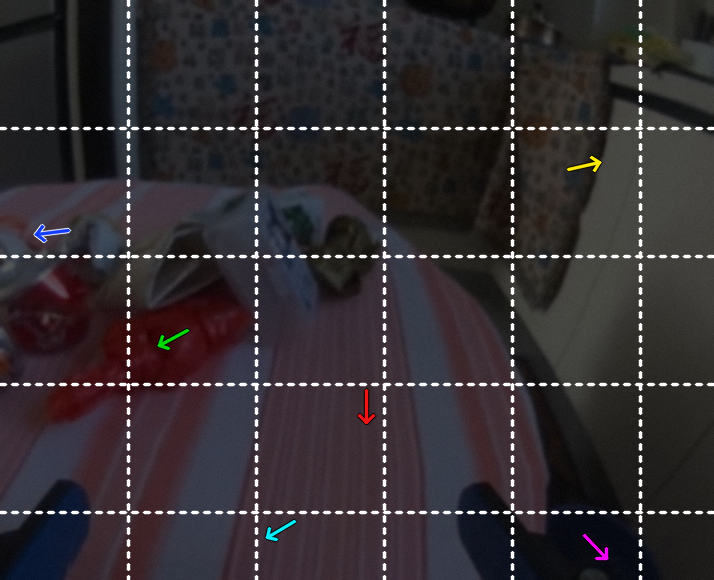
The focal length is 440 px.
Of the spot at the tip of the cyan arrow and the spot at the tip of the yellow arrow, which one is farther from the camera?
The spot at the tip of the yellow arrow sits farther back.
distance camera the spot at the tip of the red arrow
About 219 mm from the camera.
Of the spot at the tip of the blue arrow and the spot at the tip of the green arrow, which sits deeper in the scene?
That's the spot at the tip of the blue arrow.
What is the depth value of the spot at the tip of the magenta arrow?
429 mm or so.
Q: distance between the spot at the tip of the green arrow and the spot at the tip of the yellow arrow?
Close to 934 mm.
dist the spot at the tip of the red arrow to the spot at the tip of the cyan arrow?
It's about 83 mm.
